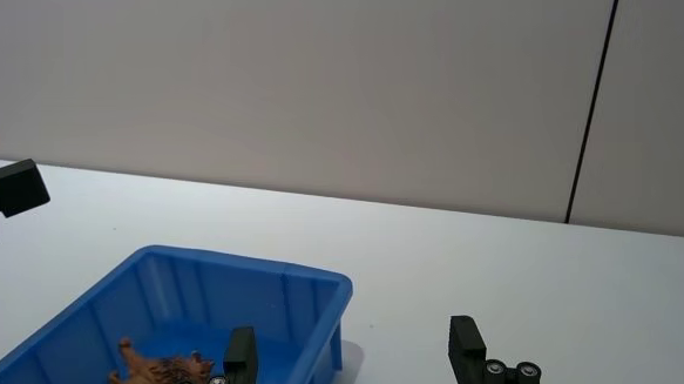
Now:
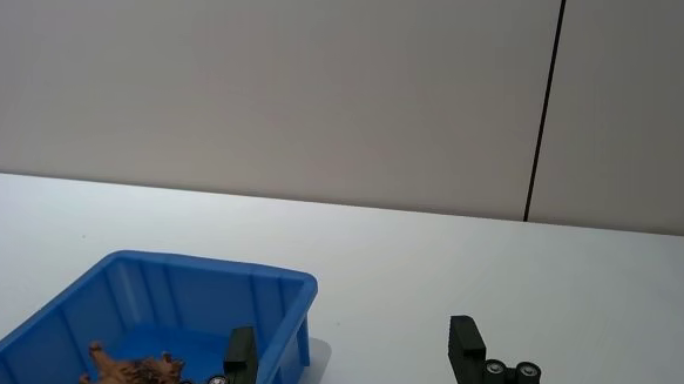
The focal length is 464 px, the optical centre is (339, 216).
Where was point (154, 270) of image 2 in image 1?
[184, 266]
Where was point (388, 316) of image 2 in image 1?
[424, 320]
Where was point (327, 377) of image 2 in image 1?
[361, 383]
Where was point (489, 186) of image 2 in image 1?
[530, 186]
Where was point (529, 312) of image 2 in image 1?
[574, 321]
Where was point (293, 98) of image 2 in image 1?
[327, 92]
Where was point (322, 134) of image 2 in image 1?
[355, 129]
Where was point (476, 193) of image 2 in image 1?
[516, 193]
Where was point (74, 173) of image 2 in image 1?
[105, 165]
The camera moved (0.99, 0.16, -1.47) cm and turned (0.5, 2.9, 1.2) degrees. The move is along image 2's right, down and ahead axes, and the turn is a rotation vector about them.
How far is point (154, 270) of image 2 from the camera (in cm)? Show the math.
In image 1: (184, 266)
Lens distortion: small
Corrected for the turn = (184, 266) rotated by (-0.5, -2.9, -1.2) degrees = (158, 275)
Shift in y = 275 - 270 = 5 px, too small to triangulate
Depth by eye ≈ 36.7 cm
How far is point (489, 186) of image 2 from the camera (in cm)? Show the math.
In image 1: (530, 186)
Lens distortion: small
Corrected for the turn = (530, 186) rotated by (-0.5, -2.9, -1.2) degrees = (502, 187)
Shift in x = 502 - 489 = 13 px
Pixels from centre = 502 - 339 = 163 px
Depth = (focal length * move right - pixels from centre * move ahead) / shift = (464 * 0.99 - 163 * (-1.47)) / 13 = (459.36 - (-239.61)) / 13 = 698.97 / 13 = 53.8 cm
